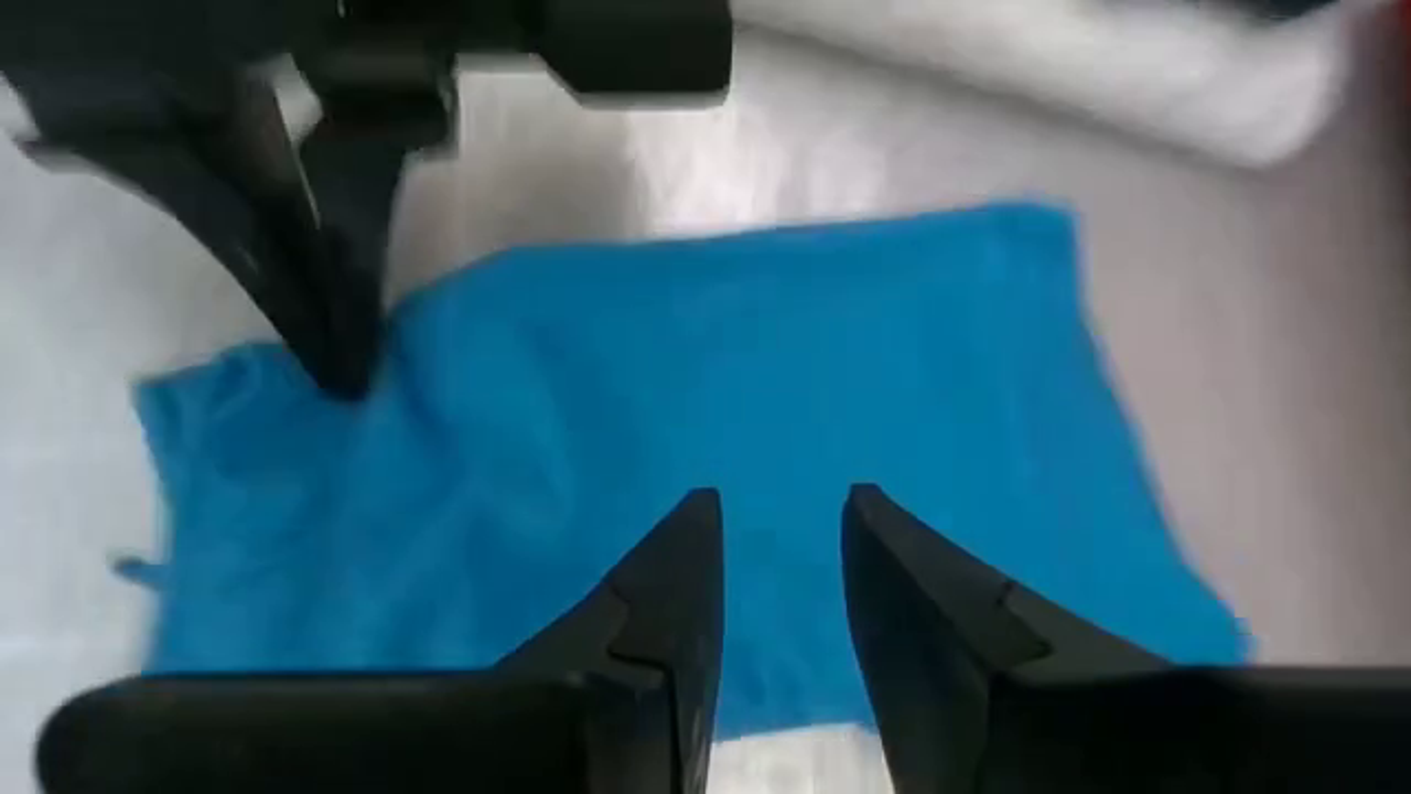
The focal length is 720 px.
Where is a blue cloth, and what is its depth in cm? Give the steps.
Pixel: (785, 365)
Edge pixels: (171, 534), (1133, 446)
Span in the image = √((1133 − 171)² + (534 − 446)²) = 966 px
Actual span ≈ 28.7 cm
Distance from the camera = focal length × actual span / span in the image = 720 × 28.7 / 966 = 21.4 cm
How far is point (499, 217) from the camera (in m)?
0.215
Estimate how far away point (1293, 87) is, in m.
0.265
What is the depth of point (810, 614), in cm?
20.6
